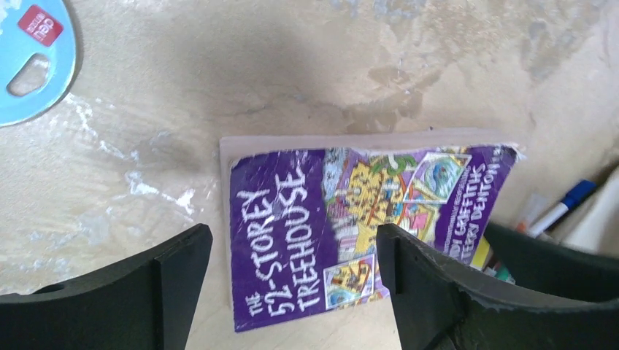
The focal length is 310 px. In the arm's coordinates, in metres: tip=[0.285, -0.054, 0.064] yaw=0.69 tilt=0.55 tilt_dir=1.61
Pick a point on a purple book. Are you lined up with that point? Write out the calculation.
Purple book: at (314, 197)
Going straight down, the gripper lands at: (281, 203)
Error right in the image: about 0.020 m
Error up in the image: about 0.000 m
Image right, in the arm's axes = (cos(yaw), sin(yaw)) = (cos(0.69), sin(0.69)) = (0.771, 0.637)
Image up, in the arm's axes = (-sin(yaw), cos(yaw)) = (-0.637, 0.771)
Move = error right * image right + error up * image up = 0.020 * (0.771, 0.637) + 0.000 * (-0.637, 0.771) = (0.015, 0.013) m
Goal = tip + move = (0.285, -0.054) + (0.015, 0.013) = (0.300, -0.041) m
Distance to move = sqrt(0.015^2 + 0.013^2) = 0.01985 m
Lined up (within 0.02 m)? 0.01985 < 0.02, so yes
